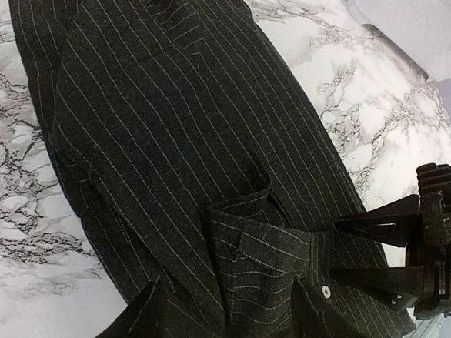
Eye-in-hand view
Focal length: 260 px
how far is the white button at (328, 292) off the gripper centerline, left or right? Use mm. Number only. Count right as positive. 89
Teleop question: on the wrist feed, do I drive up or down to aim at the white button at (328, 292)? down
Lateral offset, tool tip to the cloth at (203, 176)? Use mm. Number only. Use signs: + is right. -17
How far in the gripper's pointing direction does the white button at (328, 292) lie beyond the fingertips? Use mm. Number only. 68
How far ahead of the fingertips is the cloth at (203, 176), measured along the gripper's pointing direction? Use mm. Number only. 98
